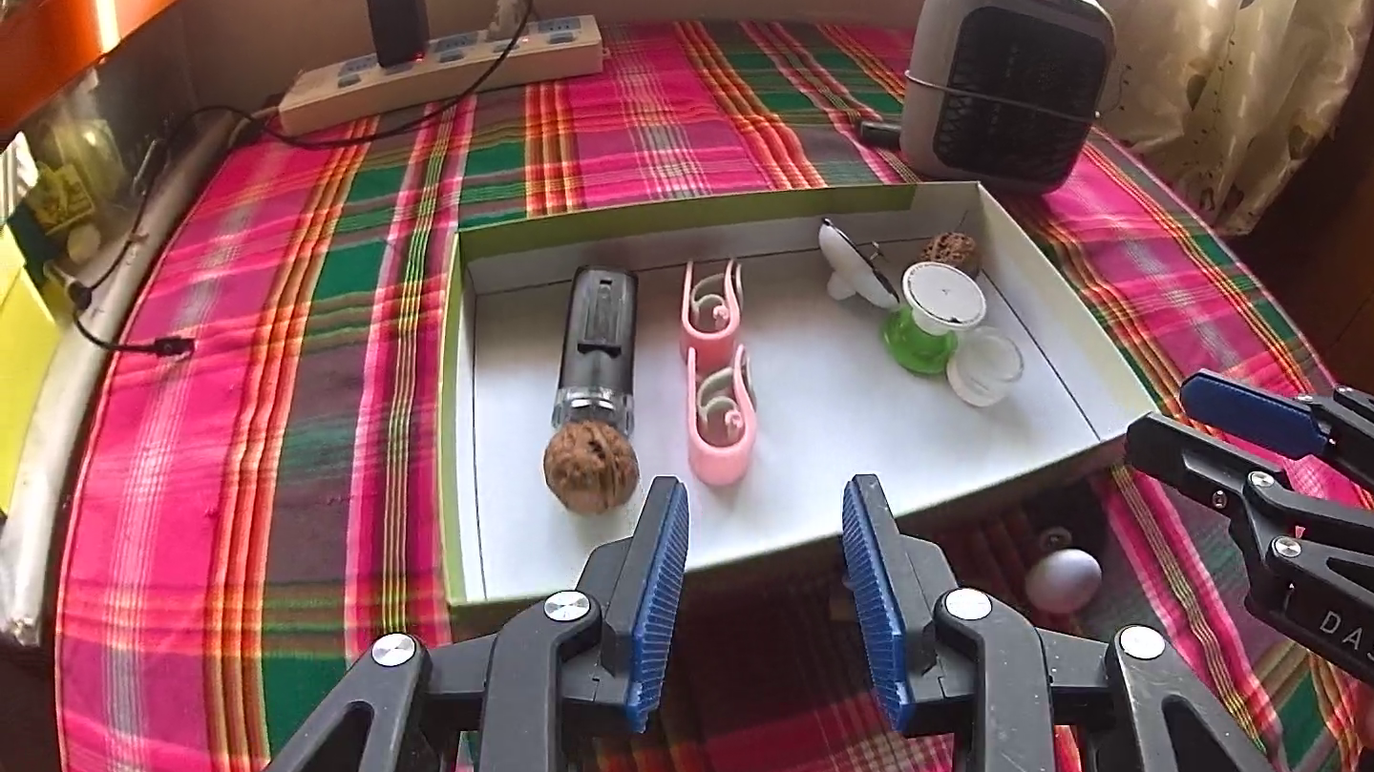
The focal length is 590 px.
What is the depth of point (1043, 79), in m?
0.275
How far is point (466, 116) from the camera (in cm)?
33.4
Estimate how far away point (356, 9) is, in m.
0.352
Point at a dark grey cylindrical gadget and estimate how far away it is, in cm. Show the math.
Location: (602, 308)
Opposite edges: (564, 345), (633, 353)
Size in the image = sqrt((633 - 564)^2 + (353 - 345)^2) = 69 px
Real size ≈ 2.4 cm
Depth = focal length * real size / size in the image = 590 * 2.4 / 69 = 20.5 cm
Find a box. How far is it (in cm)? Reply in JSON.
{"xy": [840, 411], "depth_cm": 21.4}
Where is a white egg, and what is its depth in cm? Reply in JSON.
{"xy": [1063, 584], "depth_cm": 15.6}
